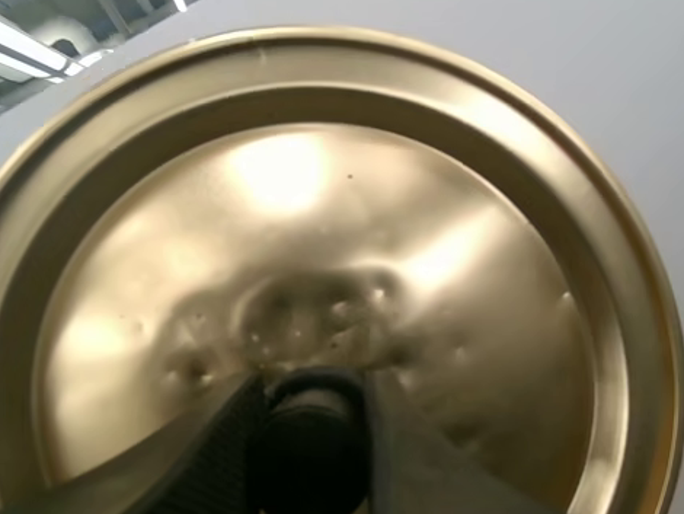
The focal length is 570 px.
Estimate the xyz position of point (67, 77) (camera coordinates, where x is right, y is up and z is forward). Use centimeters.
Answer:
(-17.4, 11.4, 37.1)

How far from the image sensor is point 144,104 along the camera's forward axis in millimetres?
156

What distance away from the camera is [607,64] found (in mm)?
427

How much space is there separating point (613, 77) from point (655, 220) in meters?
0.13

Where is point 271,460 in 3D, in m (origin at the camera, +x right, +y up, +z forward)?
(-0.014, -0.041, 0.114)

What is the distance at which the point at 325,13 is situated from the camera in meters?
0.38

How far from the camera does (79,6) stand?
3728 mm

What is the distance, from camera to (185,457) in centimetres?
8.5

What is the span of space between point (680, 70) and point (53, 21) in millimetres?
4135

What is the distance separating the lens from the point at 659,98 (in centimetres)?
44.1

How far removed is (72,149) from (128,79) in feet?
0.08

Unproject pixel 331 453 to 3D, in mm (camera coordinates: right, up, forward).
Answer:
(-2, -39, 113)

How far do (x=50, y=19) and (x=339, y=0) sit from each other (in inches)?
159.34

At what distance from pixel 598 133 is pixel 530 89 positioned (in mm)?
70

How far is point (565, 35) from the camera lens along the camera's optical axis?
41.6 cm

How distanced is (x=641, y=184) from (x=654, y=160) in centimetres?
2.2

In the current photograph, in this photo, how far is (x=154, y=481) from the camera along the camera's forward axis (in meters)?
0.08

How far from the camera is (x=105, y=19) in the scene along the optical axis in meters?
3.81
